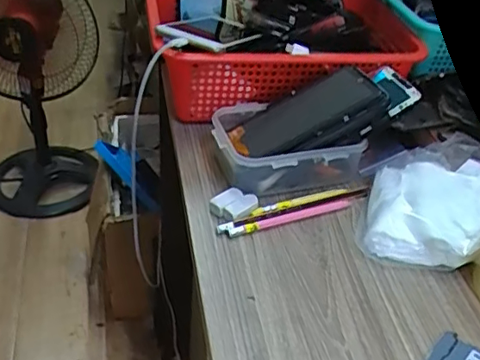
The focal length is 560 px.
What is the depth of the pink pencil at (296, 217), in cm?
50.8
